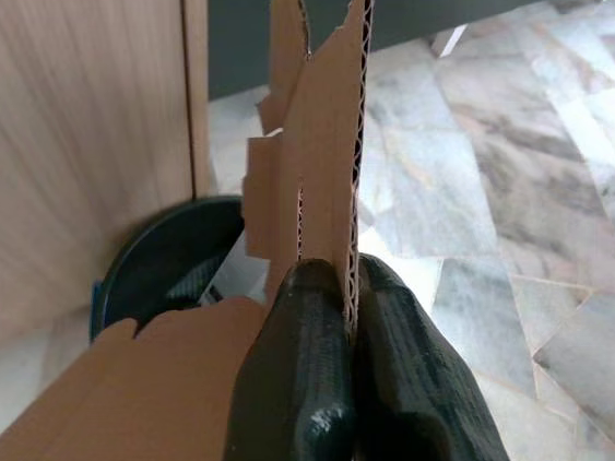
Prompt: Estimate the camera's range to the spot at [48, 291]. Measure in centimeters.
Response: 50.6 centimeters or so.

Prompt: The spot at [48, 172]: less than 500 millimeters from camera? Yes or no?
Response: Yes

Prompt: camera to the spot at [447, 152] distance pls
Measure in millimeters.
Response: I'd estimate 979 millimeters.

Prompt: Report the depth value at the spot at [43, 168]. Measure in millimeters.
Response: Estimated at 331 millimeters.

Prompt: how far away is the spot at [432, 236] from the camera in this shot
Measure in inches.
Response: Estimated at 34.7 inches.

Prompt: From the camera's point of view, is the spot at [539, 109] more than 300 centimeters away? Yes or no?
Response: No

